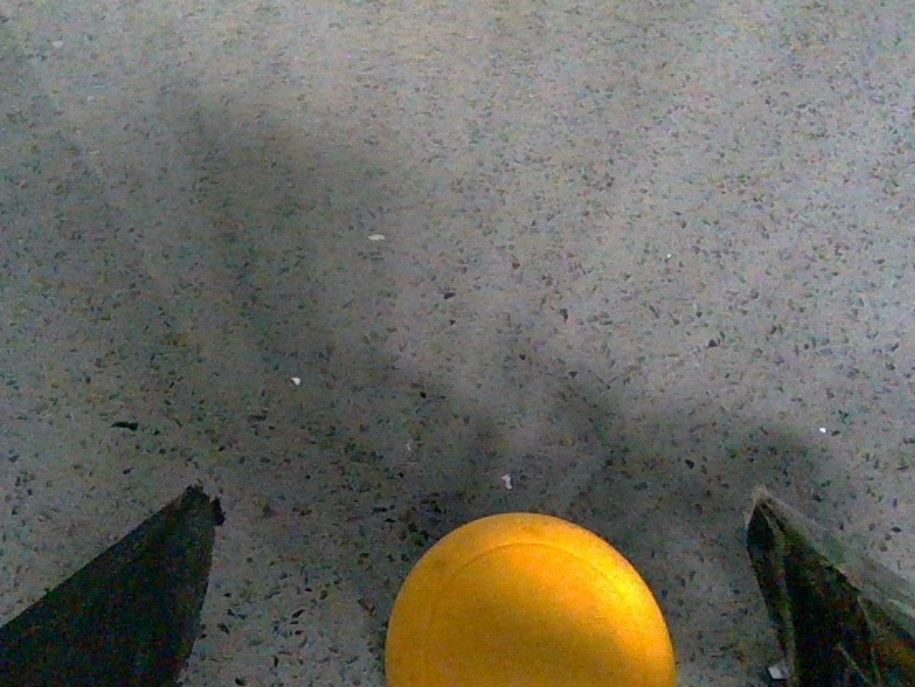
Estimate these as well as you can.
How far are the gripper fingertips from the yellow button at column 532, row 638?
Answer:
24 mm.
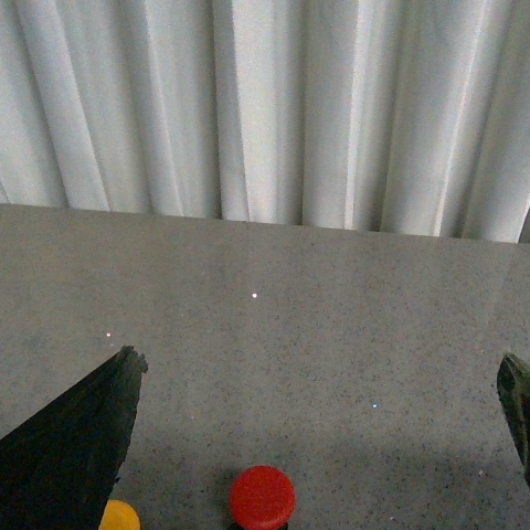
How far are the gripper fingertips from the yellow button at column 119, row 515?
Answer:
194 mm.
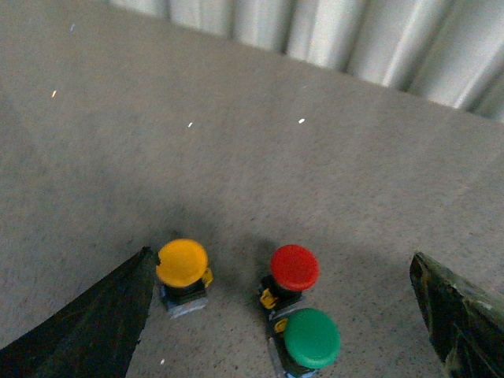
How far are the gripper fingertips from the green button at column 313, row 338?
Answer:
127 mm.
